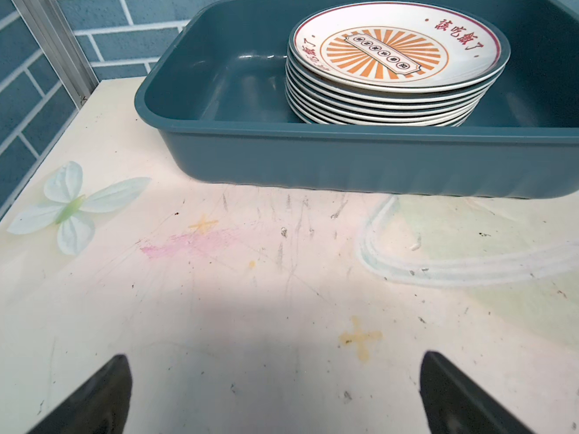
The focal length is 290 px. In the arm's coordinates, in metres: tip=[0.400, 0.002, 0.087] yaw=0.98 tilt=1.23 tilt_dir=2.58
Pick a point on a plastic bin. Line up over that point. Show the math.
Plastic bin: pixel (575, 101)
Going straight down, the gripper lands at: (281, 416)
Gap right in the image ~ 0.248 m
Gap up in the image ~ 0.188 m
Image right, in the arm's axes = (cos(yaw), sin(yaw)) = (cos(0.98), sin(0.98)) = (0.557, 0.830)
Image up, in the arm's axes = (-sin(yaw), cos(yaw)) = (-0.830, 0.557)
Move = gap right * image right + gap up * image up = 0.248 * (0.557, 0.830) + 0.188 * (-0.830, 0.557) = (-0.018, 0.311) m
Target = tip + move = (0.400, 0.002) + (-0.018, 0.311) = (0.382, 0.313) m
Length of the move = sqrt((-0.018)**2 + 0.311**2) = 0.312 m
Already lined up (within 0.02 m)? 0.312 >= 0.02, so no
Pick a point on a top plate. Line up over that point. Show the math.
Top plate: pixel (391, 44)
Going straight down, the gripper lands at: (281, 416)
Gap right in the image ~ 0.117 m
Gap up in the image ~ 0.265 m
Image right, in the arm's axes = (cos(yaw), sin(yaw)) = (cos(0.98), sin(0.98)) = (0.557, 0.830)
Image up, in the arm's axes = (-sin(yaw), cos(yaw)) = (-0.830, 0.557)
Move = gap right * image right + gap up * image up = 0.117 * (0.557, 0.830) + 0.265 * (-0.830, 0.557) = (-0.155, 0.245) m
Target = tip + move = (0.400, 0.002) + (-0.155, 0.245) = (0.245, 0.247) m
Length of the move = sqrt((-0.155)**2 + 0.245**2) = 0.290 m
Already lined up (within 0.02 m)? 0.290 >= 0.02, so no
